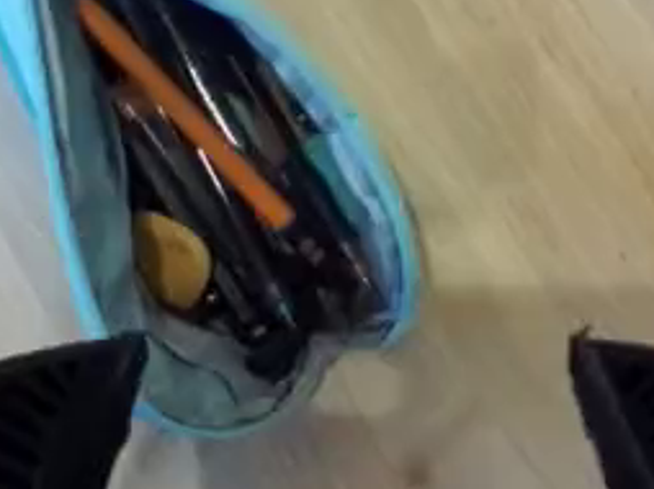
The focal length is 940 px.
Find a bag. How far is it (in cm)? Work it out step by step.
Location: (209, 400)
Edge pixels: (45, 163), (320, 76)
Apparent span = √((320 − 45)² + (163 − 76)²) = 288 px
Real span ≈ 9.1 cm
Distance = focal length × real span ÷ apparent span = 940 × 9.1 ÷ 288 = 29.7 cm
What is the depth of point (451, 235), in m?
0.386
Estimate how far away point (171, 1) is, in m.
0.345
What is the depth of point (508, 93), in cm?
38.6
